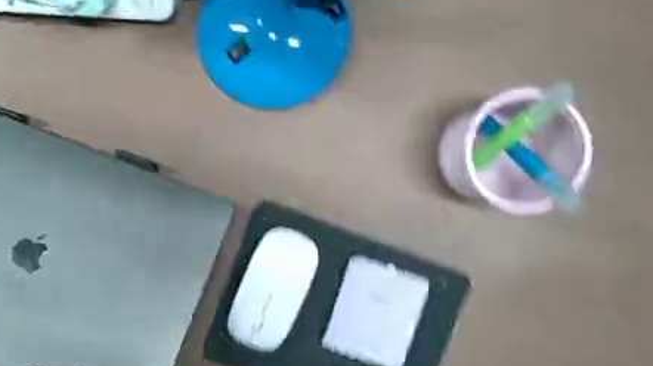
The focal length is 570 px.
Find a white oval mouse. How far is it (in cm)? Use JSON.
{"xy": [284, 263], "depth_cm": 49.8}
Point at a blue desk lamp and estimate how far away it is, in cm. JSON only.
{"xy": [274, 34], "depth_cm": 49.6}
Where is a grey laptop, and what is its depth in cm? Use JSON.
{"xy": [11, 248], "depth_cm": 49.2}
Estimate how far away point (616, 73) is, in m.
0.481
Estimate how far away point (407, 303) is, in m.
0.505
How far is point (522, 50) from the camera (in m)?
0.490
